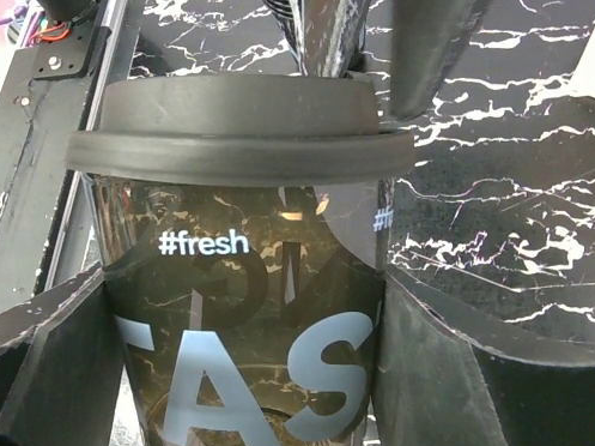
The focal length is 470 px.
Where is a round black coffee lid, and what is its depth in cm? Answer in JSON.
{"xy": [226, 128], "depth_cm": 9.0}
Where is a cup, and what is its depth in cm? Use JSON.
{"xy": [240, 191], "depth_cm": 9.0}
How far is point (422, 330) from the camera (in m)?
0.092
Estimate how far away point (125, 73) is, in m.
0.503
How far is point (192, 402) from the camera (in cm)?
10.6
